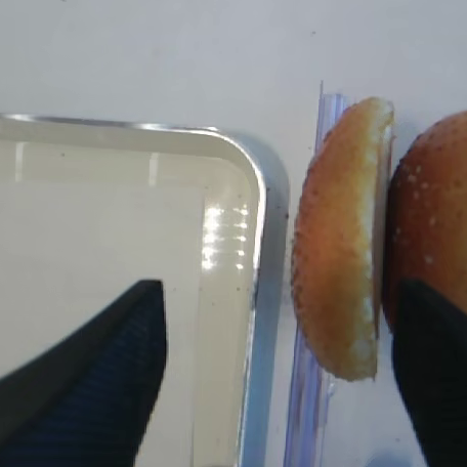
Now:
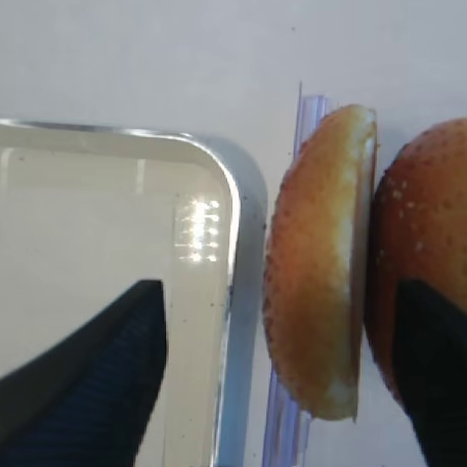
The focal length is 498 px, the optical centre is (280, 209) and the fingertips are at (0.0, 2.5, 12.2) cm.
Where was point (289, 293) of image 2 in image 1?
[317, 262]
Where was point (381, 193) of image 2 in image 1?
[397, 178]
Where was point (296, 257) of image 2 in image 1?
[323, 230]
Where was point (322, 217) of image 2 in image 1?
[347, 194]
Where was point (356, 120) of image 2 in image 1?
[376, 109]
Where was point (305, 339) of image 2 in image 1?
[332, 301]
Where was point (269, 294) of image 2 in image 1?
[299, 265]
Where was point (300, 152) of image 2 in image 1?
[325, 140]
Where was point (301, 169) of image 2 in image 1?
[327, 154]
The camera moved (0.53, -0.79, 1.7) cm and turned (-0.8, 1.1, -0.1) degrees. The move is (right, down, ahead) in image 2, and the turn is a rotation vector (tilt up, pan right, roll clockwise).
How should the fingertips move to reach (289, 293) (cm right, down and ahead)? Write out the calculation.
Same point in image 1: (317, 262)
Lens distortion: small
With the camera's turn undone = (317, 262) rotated by (0.8, -1.1, 0.1) degrees = (307, 255)
Shift in y = 255 − 293 = -38 px
Pixels from centre = 255 − 209 = 46 px
Depth = (focal length × move down − pixels from centre × move ahead) ÷ shift = (498 × (-0.79) − 46 × 1.7) ÷ (-38) = (-393.42 − 78.2) ÷ (-38) = -471.62 ÷ (-38) = 12.4 cm
Right of the camera = (x − centre x) × depth ÷ focal length = (289 − 280) × 12.4 ÷ 498 = 0.2 cm
Down from the camera = (y − centre y) × depth ÷ focal length = (293 − 209) × 12.4 ÷ 498 = 2.1 cm
From the fingertips = (right, down, depth) − fingertips = (0.2, 2.1, 12.4) − (0.0, 2.5, 12.2) = (0.2, -0.4, 0.2) cm
Between the fingers? yes
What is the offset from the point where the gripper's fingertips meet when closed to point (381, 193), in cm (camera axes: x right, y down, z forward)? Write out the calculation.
Same point in image 1: (397, 178)
Lens distortion: small
With the camera's turn undone = (397, 178) rotated by (0.8, -1.1, 0.1) degrees = (387, 171)
Shift in y = 171 − 193 = -22 px
Pixels from centre = 171 − 209 = -38 px
Depth = (focal length × move down − pixels from centre × move ahead) ÷ shift = (498 × (-0.79) − (-38) × 1.7) ÷ (-22) = (-393.42 − (-64.6)) ÷ (-22) = -328.82 ÷ (-22) = 14.9 cm
Right of the camera = (x − centre x) × depth ÷ focal length = (381 − 280) × 14.9 ÷ 498 = 3.0 cm
Down from the camera = (y − centre y) × depth ÷ focal length = (193 − 209) × 14.9 ÷ 498 = -0.5 cm
From the fingertips = (right, down, depth) − fingertips = (3.0, -0.5, 14.9) − (0.0, 2.5, 12.2) = (3.0, -3.0, 2.7) cm
Between the fingers? no
